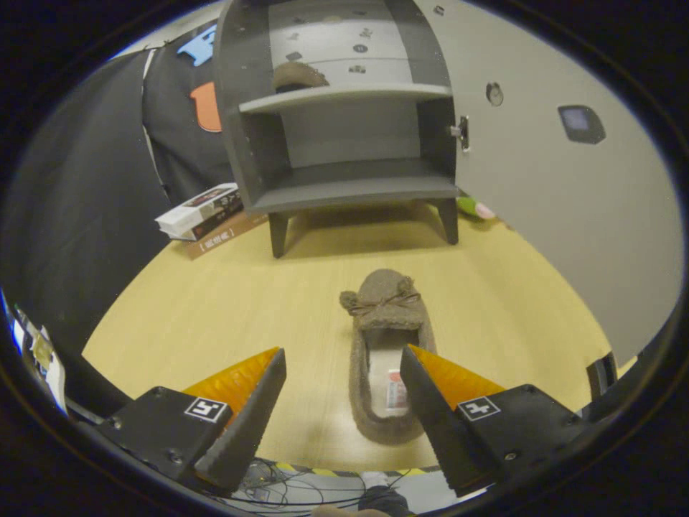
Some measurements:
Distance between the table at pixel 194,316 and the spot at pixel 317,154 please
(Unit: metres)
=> 0.512
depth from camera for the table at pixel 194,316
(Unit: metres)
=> 0.307
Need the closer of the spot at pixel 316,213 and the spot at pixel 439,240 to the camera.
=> spot at pixel 439,240
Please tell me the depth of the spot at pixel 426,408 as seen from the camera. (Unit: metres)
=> 0.084
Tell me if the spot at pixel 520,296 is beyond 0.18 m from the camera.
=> Yes
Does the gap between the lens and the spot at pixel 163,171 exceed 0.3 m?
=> Yes
